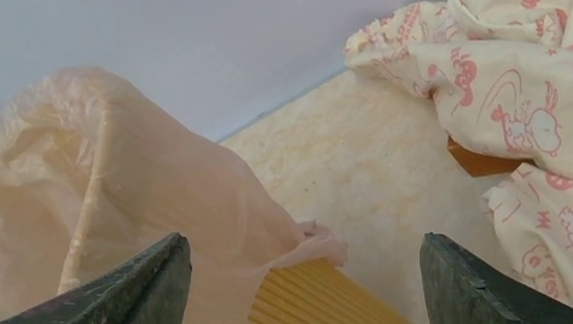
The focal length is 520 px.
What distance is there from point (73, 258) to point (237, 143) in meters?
0.564

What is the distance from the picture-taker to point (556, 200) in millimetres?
317

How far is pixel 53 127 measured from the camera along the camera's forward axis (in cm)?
25.2

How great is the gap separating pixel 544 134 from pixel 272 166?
36.3cm

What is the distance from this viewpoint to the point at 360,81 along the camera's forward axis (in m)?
0.596

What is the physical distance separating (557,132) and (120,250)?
0.868 ft

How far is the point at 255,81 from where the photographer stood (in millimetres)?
703

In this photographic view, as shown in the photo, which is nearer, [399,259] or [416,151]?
[399,259]

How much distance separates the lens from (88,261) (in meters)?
0.150

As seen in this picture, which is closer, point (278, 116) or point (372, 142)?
point (372, 142)

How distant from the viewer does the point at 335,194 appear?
1.750 feet

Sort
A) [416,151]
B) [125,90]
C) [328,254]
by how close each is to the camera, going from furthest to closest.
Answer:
[416,151]
[328,254]
[125,90]

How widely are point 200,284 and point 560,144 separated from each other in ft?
0.793

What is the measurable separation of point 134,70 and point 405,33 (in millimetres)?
356

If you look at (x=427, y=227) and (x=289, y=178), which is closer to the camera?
(x=427, y=227)

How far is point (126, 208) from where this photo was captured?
0.168m

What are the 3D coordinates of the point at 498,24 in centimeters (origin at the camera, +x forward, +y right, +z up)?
(37.1, 15.5, 10.0)

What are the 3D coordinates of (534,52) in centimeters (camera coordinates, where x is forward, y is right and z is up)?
(32.0, 15.7, 6.9)

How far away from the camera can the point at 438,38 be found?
480 millimetres

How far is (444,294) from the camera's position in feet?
0.401

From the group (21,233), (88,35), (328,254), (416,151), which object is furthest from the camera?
(88,35)

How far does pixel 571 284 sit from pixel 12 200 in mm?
307

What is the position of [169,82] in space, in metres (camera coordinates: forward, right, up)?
(0.710, -0.154, 0.105)
